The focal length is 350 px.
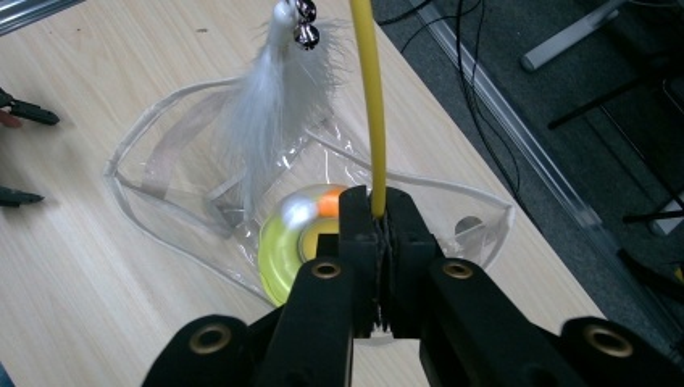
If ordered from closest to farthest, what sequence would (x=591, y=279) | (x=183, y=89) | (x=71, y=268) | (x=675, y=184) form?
(x=183, y=89)
(x=71, y=268)
(x=591, y=279)
(x=675, y=184)

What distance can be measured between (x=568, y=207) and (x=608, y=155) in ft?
0.91

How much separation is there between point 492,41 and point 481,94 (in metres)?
0.23

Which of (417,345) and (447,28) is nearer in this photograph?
(417,345)

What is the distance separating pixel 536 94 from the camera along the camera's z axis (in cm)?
130.2

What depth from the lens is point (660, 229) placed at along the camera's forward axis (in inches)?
47.81

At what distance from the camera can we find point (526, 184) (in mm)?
1222

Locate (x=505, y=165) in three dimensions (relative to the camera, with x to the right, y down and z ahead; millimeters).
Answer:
(576, -98, 1226)

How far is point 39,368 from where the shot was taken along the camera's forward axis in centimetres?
36.9

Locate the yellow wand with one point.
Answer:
[370,104]

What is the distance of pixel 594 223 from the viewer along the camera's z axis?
4.028 feet

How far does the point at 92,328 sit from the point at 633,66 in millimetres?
1872

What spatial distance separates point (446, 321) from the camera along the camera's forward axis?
62 millimetres

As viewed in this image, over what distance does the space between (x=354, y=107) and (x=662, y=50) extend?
1.65m

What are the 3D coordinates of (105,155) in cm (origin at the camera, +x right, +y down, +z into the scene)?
(-28.6, -4.6, 42.3)

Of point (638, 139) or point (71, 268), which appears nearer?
point (71, 268)

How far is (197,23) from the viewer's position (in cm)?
47.4

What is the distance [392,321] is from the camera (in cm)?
8.2
